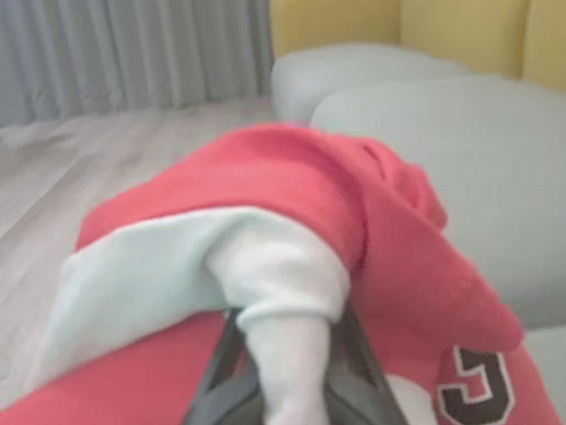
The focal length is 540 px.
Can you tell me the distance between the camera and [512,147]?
78.4 centimetres

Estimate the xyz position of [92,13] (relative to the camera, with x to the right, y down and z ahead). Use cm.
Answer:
(-113.1, -117.6, 330.6)

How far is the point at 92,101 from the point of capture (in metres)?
3.495

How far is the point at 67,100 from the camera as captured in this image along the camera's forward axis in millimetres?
3477

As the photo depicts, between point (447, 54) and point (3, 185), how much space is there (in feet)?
5.908

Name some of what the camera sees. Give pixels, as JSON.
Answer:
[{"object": "garment", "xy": [267, 177]}]

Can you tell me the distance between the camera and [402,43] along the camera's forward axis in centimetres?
255.9

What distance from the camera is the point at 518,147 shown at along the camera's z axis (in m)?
0.781

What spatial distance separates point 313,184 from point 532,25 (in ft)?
5.193

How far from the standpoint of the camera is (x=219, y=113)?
3101mm

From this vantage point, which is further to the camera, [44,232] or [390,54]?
[390,54]

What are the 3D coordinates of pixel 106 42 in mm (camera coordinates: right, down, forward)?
(-1071, -1030, 3373)

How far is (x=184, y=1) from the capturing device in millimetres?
3296

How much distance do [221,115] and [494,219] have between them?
256.2cm

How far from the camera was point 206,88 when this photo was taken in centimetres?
350.5

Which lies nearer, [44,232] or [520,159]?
[520,159]

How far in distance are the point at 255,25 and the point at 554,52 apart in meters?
2.340
